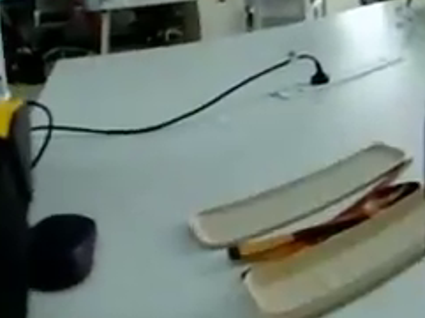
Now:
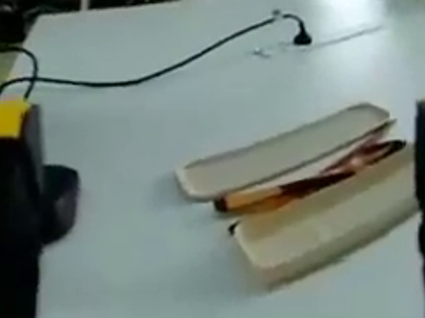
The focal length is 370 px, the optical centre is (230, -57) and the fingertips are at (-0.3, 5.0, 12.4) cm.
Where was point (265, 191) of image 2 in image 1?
[278, 238]
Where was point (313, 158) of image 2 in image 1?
[327, 203]
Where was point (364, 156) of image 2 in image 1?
[377, 199]
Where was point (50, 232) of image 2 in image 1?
[69, 278]
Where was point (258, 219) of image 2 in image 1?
[270, 266]
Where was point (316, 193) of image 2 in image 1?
[329, 239]
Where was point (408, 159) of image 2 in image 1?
[421, 199]
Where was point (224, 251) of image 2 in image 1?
[236, 297]
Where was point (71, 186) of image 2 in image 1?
[88, 234]
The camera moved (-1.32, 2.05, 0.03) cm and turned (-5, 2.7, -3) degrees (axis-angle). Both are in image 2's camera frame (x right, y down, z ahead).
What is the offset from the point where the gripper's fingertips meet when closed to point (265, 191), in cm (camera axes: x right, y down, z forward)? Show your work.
Same point in image 1: (278, 238)
Lens distortion: too large to triangulate
Depth ≈ 25.6 cm
Right of the camera ≈ 2.9 cm
Down from the camera ≈ 20.5 cm
Offset = (right, down, depth) - fingertips = (2.9, 20.5, 25.6) - (-0.3, 5.0, 12.4) = (3.2, 15.5, 13.2) cm
Between the fingers? no
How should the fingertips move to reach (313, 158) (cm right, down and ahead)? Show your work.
Same point in image 1: (327, 203)
Lens distortion: too large to triangulate
Depth ≈ 31.0 cm
Right of the camera ≈ 8.0 cm
Down from the camera ≈ 20.9 cm
Offset = (right, down, depth) - fingertips = (8.0, 20.9, 31.0) - (-0.3, 5.0, 12.4) = (8.3, 15.9, 18.6) cm
Between the fingers? no
